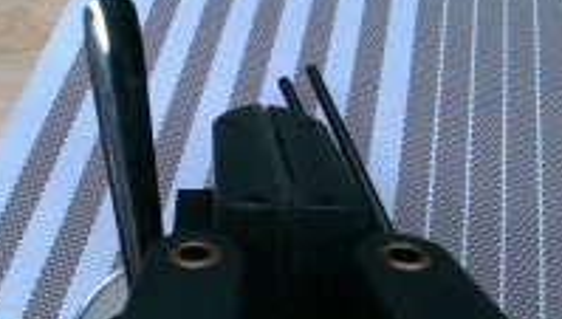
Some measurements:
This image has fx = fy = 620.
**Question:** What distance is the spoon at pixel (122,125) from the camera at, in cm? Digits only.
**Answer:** 9.6

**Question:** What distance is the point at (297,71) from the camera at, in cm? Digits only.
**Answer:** 25.2

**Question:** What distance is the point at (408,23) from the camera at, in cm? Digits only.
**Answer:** 26.9

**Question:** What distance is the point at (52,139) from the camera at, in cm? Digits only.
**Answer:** 22.8

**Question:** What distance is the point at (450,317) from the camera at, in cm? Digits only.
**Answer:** 6.6

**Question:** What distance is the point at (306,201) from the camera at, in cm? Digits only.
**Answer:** 8.1

